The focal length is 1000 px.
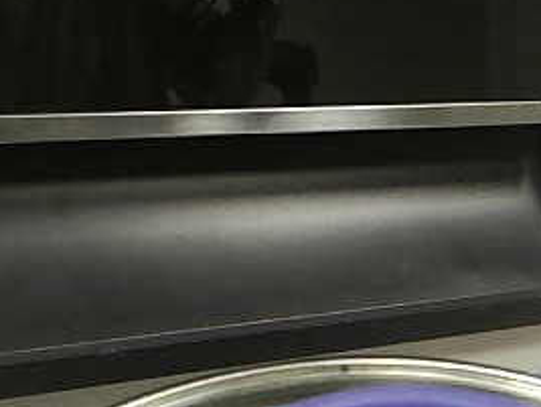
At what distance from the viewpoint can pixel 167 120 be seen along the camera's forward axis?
0.502m

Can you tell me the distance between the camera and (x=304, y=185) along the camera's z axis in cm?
55.5

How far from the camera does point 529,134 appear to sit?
594mm

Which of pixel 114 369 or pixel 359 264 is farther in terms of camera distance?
pixel 359 264

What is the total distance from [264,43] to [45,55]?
11.1cm

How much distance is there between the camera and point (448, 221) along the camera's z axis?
572 mm

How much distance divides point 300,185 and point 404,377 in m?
0.379

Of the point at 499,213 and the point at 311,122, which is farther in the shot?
the point at 499,213

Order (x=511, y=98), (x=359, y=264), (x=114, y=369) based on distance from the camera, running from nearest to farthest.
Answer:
(x=114, y=369)
(x=359, y=264)
(x=511, y=98)

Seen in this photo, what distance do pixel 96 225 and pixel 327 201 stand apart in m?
0.124

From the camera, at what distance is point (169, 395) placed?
0.186 meters

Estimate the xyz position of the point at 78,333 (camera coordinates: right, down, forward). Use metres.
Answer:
(-0.092, 0.063, 0.504)

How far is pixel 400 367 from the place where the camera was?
180mm

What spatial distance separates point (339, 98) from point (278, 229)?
3.24 inches

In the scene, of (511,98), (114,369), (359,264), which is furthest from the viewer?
(511,98)

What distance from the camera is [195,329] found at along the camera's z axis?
51.0 centimetres

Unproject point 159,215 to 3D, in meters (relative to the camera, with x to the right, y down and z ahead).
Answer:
(-0.056, 0.006, 0.529)

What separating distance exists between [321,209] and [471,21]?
0.478 ft

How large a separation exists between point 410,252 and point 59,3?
222mm

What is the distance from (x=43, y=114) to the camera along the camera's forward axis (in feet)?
1.675

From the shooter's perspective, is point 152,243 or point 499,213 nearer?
point 152,243

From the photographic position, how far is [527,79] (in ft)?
1.958

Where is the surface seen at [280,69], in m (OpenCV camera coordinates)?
(0.006, -0.072, 0.550)
